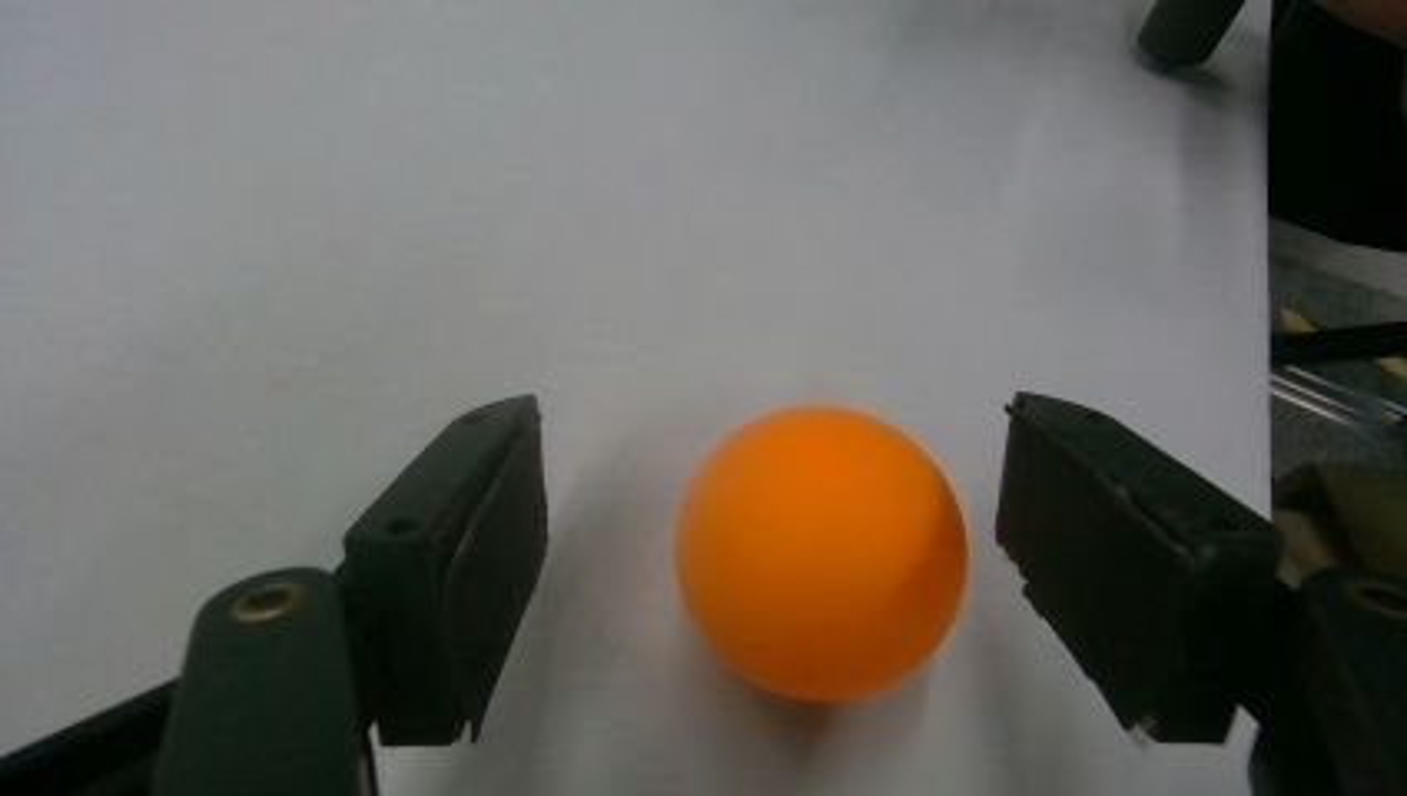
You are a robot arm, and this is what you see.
From this photo, how wide is the orange ball?
3.9 cm
